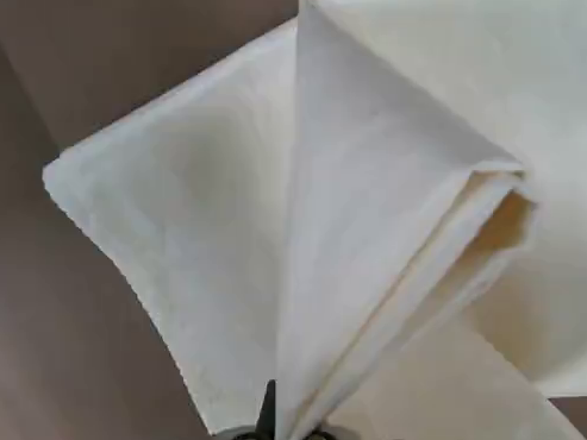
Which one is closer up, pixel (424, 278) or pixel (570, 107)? Pixel (424, 278)
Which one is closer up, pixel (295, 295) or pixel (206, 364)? Pixel (295, 295)
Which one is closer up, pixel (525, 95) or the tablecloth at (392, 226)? The tablecloth at (392, 226)
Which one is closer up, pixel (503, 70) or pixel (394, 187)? Pixel (394, 187)
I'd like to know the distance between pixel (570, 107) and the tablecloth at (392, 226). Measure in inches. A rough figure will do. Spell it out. Six inches
